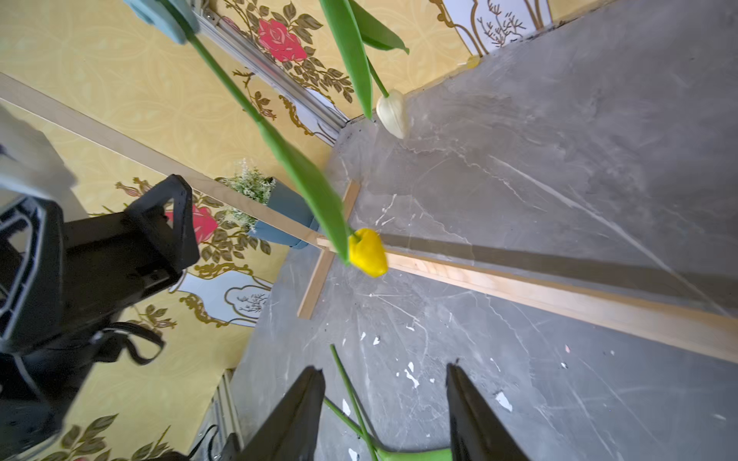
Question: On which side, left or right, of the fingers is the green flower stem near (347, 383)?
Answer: Left.

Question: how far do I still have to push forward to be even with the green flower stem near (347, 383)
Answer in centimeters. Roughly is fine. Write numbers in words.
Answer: Seventeen centimetres.

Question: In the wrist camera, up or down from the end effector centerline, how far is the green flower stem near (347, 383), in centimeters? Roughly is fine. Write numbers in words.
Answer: Twenty-four centimetres down.

